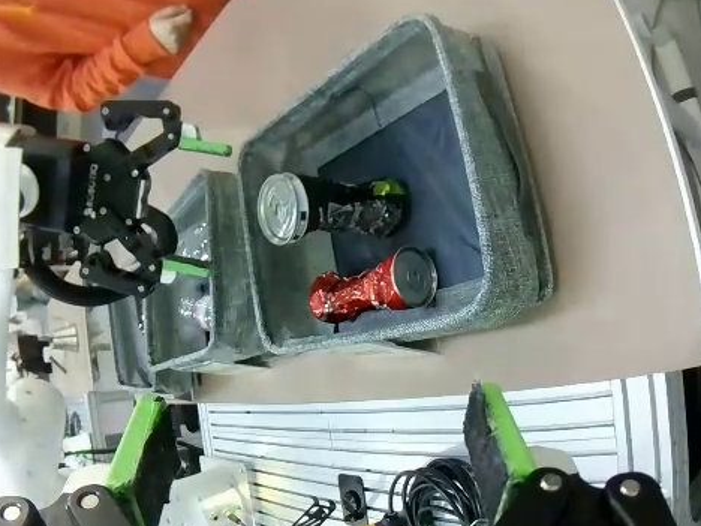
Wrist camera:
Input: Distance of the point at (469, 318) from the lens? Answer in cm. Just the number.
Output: 34.4
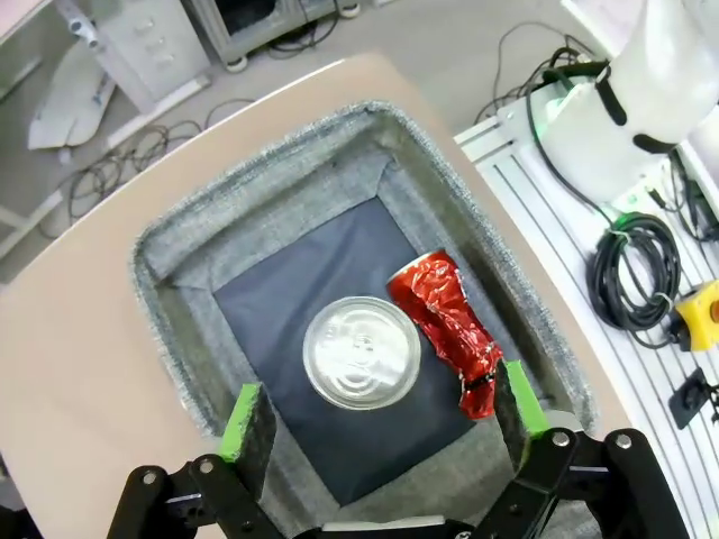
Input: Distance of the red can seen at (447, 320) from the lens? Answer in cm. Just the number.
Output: 27.1
